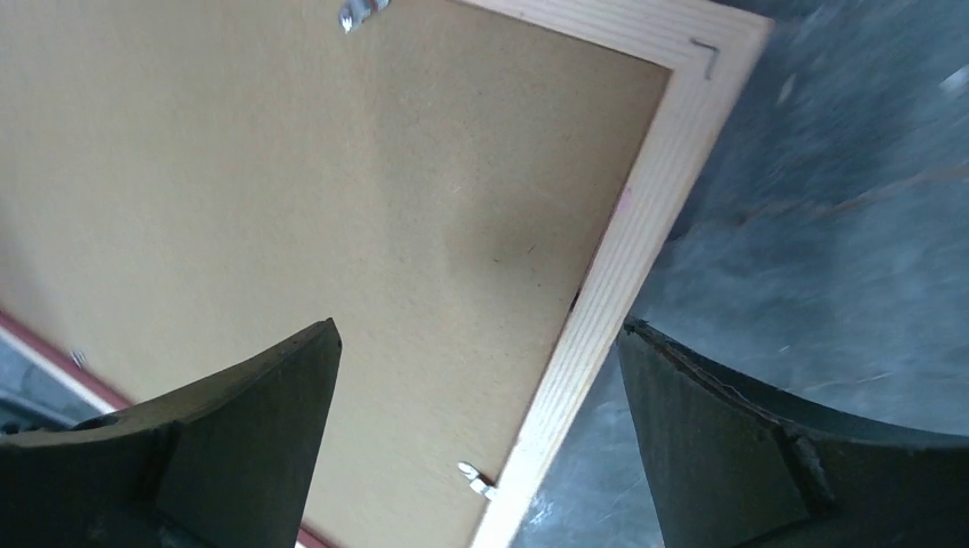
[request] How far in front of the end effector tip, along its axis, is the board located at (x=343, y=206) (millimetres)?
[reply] Roughly 66 millimetres.
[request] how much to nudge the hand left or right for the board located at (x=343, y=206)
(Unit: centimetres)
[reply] Around 5.4 centimetres left.
